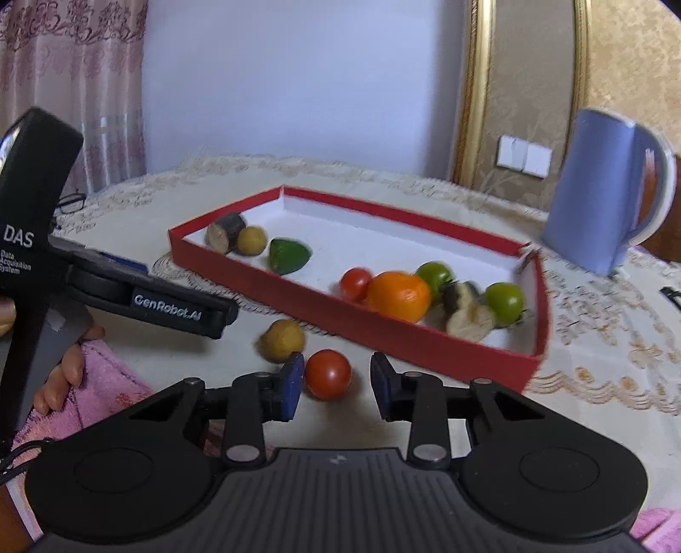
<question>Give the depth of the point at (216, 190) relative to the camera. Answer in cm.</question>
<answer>Around 50.5 centimetres.</answer>
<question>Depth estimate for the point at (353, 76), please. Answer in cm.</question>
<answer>Around 85.3 centimetres.</answer>
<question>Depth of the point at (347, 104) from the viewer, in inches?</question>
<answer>Around 35.4 inches.</answer>
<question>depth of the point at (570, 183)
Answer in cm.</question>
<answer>Around 34.9 centimetres.</answer>
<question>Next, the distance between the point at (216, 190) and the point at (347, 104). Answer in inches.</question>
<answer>Around 24.3 inches.</answer>
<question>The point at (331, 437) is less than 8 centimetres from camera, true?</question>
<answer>No.</answer>
